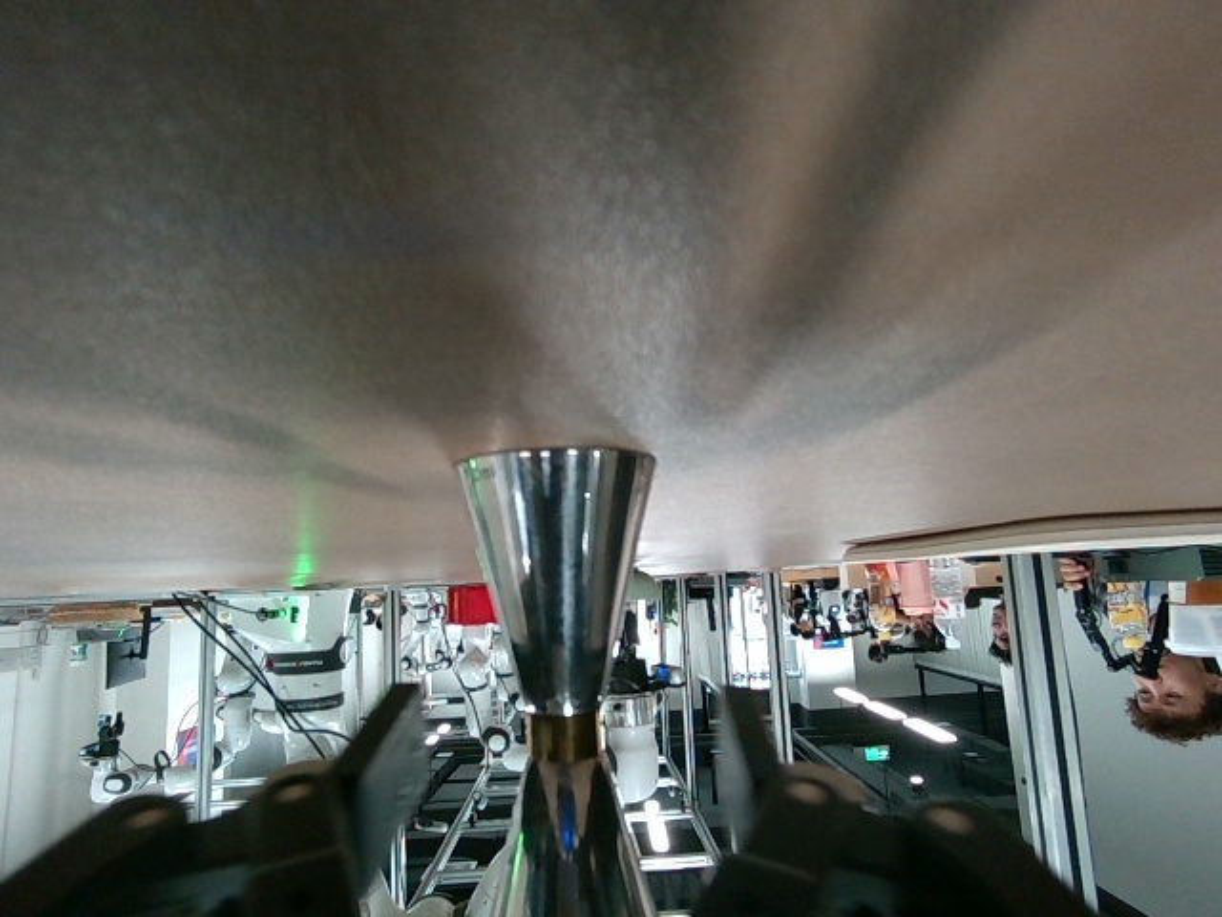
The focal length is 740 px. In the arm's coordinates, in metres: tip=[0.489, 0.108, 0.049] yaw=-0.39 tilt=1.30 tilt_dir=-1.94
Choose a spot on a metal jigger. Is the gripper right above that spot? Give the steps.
Metal jigger: at (558, 514)
Where the gripper would land: (556, 508)
Gap right in the picture ≈ 0.003 m
Gap up in the picture ≈ 0.040 m
Picture right, in the arm's axes = (cos(yaw), sin(yaw)) = (cos(-0.39), sin(-0.39)) = (0.925, -0.380)
Picture up, in the arm's axes = (-sin(yaw), cos(yaw)) = (0.380, 0.925)
Move = gap right · picture right + gap up · picture up = 0.003 · (0.925, -0.380) + 0.040 · (0.380, 0.925) = (0.018, 0.036) m
New position = tip + move = (0.489, 0.108) + (0.018, 0.036) = (0.507, 0.144) m
Distance to move = √(0.018² + 0.036²) = 0.040 m
Lined up (within 0.02 m)? 0.040 ≥ 0.02, so no
